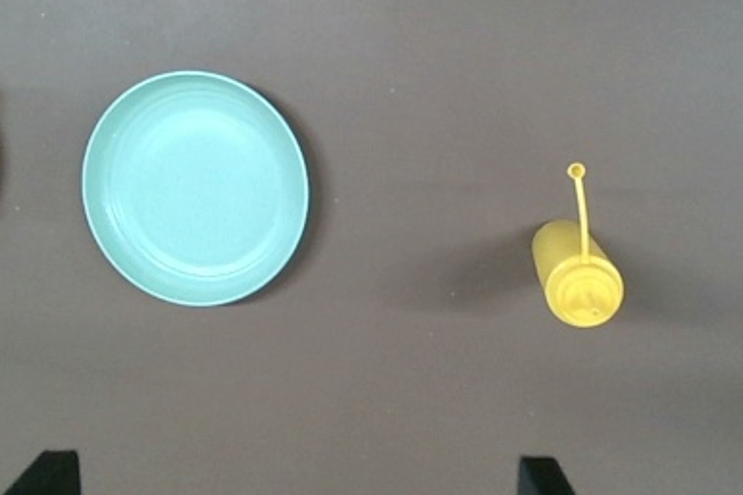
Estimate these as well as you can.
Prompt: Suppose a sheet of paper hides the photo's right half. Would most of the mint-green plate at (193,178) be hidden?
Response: No.

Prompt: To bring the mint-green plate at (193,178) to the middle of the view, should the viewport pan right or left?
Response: Left.

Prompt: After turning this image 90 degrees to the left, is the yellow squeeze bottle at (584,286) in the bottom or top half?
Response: Top.

